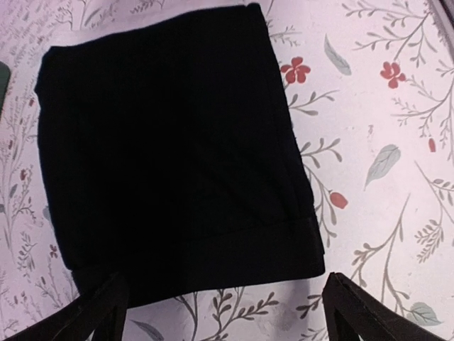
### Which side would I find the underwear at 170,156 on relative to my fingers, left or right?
left

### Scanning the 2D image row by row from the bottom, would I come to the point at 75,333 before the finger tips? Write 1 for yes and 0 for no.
1

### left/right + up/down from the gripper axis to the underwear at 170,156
left 32 mm, up 34 mm

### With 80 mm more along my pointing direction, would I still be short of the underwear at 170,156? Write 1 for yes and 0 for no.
0

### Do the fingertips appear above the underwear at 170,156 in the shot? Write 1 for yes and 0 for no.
0

